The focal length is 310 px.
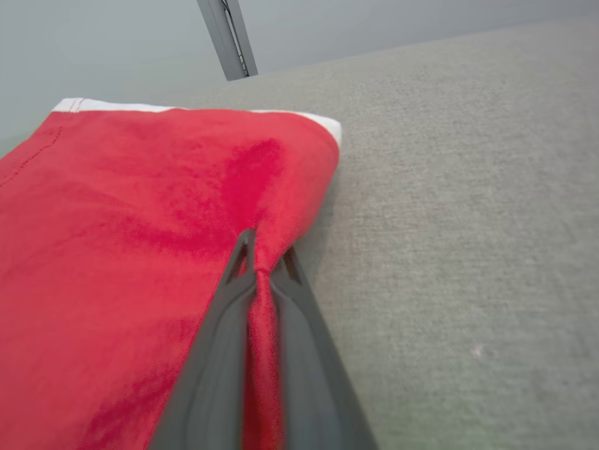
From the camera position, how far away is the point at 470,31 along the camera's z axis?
48.1 cm

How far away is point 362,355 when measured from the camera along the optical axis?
0.104 metres

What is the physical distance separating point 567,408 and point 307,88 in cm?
22.6

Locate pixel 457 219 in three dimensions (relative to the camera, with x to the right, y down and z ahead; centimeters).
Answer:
(6.4, -0.3, 13.1)

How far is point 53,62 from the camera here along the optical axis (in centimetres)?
53.5

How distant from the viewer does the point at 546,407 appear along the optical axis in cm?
8.8

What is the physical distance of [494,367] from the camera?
0.096m

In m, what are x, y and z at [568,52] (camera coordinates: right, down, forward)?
(0.173, -0.111, 0.203)

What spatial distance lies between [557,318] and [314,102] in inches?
6.99

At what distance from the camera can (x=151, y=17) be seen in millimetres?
483

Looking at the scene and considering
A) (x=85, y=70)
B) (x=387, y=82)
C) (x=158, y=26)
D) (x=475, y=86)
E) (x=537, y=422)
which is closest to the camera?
(x=537, y=422)

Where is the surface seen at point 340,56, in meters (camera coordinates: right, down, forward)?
(0.069, -0.289, 0.526)

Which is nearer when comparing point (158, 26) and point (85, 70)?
point (158, 26)

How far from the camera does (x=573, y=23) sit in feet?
0.769

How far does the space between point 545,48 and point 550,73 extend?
0.040m

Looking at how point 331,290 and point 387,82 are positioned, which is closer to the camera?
point 331,290

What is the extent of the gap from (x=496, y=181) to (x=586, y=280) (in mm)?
50

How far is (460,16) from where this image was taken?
18.51 inches

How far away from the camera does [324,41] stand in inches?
20.16

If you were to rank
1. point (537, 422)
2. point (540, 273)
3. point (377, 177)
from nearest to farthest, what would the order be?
point (537, 422), point (540, 273), point (377, 177)

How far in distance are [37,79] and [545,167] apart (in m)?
0.816

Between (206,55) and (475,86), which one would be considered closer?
(475,86)

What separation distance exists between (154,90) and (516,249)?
2.126 feet
